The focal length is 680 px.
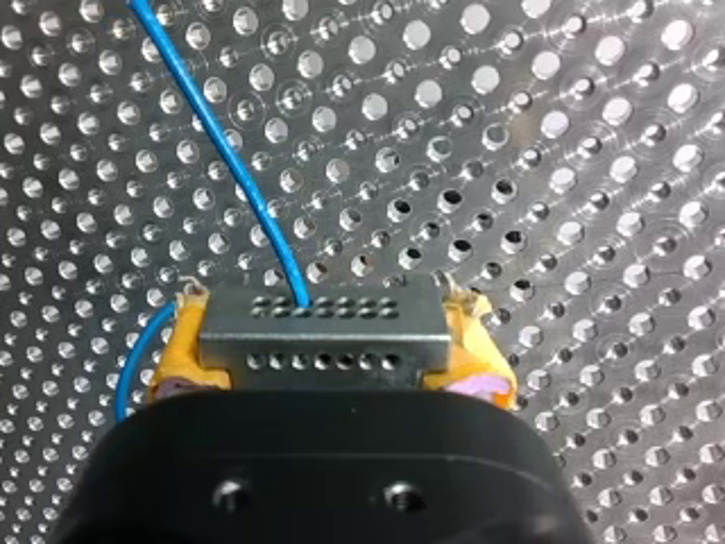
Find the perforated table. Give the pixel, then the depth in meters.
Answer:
[578,171], 0.246 meters

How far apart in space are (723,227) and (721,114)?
0.129ft

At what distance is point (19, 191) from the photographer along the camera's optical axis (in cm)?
30.1

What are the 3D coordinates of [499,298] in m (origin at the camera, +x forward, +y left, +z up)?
(0.272, -0.054, -0.010)

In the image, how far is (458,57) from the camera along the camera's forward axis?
0.793ft

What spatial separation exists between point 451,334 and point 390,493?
48 millimetres

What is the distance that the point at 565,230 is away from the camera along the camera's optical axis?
25.7 centimetres

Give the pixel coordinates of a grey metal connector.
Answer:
(320, 329)

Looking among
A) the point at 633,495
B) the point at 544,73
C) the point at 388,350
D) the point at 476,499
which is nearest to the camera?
the point at 476,499

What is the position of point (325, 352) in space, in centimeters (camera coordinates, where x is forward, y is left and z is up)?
(11.9, 0.7, -1.4)

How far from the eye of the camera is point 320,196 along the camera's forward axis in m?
0.272

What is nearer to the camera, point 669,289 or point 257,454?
point 257,454

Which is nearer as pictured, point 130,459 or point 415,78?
point 130,459

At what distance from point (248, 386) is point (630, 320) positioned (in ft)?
0.610

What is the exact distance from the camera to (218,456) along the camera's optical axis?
0.076 m

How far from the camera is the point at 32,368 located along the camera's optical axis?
1.122ft

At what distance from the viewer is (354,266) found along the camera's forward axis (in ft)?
0.919

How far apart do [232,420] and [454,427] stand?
0.027 meters

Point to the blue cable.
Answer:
(218, 137)

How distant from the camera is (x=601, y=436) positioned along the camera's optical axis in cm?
28.6
